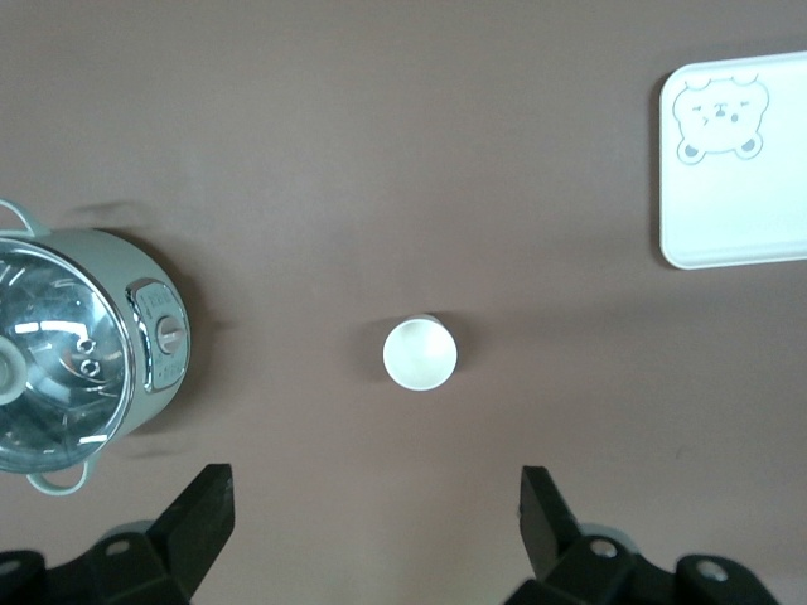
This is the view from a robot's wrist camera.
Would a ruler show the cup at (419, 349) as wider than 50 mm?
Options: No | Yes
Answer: Yes
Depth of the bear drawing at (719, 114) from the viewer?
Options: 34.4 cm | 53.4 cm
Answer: 53.4 cm
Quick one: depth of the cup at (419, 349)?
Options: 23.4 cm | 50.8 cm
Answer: 50.8 cm
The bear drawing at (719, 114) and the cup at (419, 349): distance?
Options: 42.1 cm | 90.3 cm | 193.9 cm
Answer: 42.1 cm
